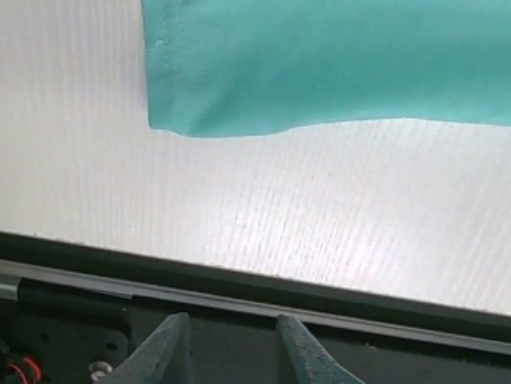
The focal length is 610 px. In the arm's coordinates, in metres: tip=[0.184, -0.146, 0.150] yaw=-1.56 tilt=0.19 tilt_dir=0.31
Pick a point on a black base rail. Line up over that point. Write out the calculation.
Black base rail: pixel (436, 342)
Going straight down, the gripper lands at: (253, 81)
Error right in the image ≈ 0.107 m
Error up in the image ≈ -0.157 m
Image right, in the arm's axes = (cos(yaw), sin(yaw)) = (cos(-1.56), sin(-1.56)) = (0.011, -1.000)
Image up, in the arm's axes = (-sin(yaw), cos(yaw)) = (1.000, 0.011)
Move = error right × image right + error up × image up = 0.107 × (0.011, -1.000) + (-0.157) × (1.000, 0.011) = (-0.156, -0.109) m
New position = tip + move = (0.184, -0.146) + (-0.156, -0.109) = (0.028, -0.255) m
Distance to move = √((-0.156)² + (-0.109)²) = 0.190 m
Lined up before moving (within 0.02 m)? 0.190 ≥ 0.02, so no
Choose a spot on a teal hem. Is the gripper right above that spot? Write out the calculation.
Teal hem: pixel (429, 108)
Going straight down, the gripper lands at: (253, 81)
Error right in the image ≈ 0.075 m
Error up in the image ≈ -0.010 m
Image right, in the arm's axes = (cos(yaw), sin(yaw)) = (cos(-1.56), sin(-1.56)) = (0.011, -1.000)
Image up, in the arm's axes = (-sin(yaw), cos(yaw)) = (1.000, 0.011)
Move = error right × image right + error up × image up = 0.075 × (0.011, -1.000) + (-0.010) × (1.000, 0.011) = (-0.009, -0.075) m
New position = tip + move = (0.184, -0.146) + (-0.009, -0.075) = (0.175, -0.221) m
Distance to move = √((-0.009)² + (-0.075)²) = 0.076 m
Lined up (within 0.02 m)? 0.076 ≥ 0.02, so no
